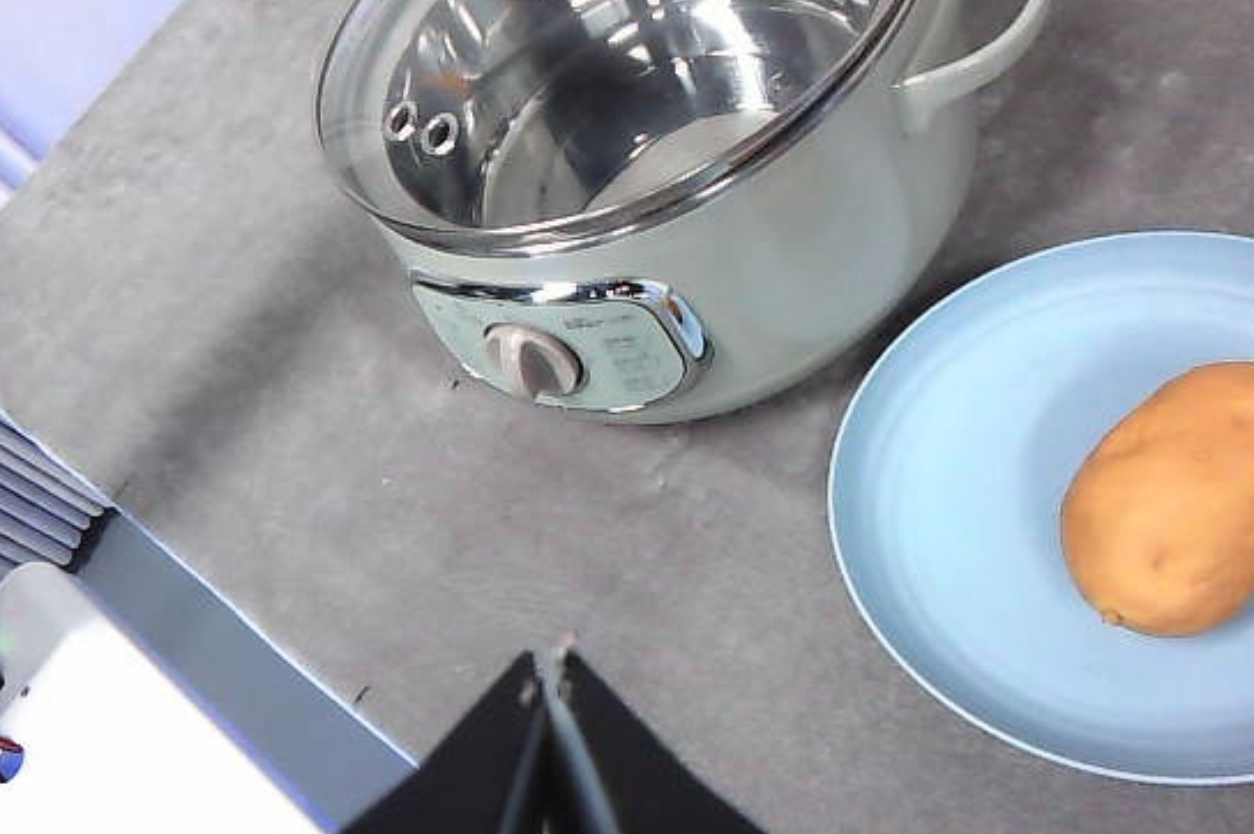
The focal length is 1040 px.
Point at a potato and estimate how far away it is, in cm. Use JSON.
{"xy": [1167, 498], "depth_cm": 30.7}
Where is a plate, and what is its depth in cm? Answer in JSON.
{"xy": [969, 429], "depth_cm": 39.5}
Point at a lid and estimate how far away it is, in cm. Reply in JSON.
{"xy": [501, 118], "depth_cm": 48.7}
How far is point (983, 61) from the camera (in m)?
0.33
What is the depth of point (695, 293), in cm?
36.0
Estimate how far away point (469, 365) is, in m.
0.43
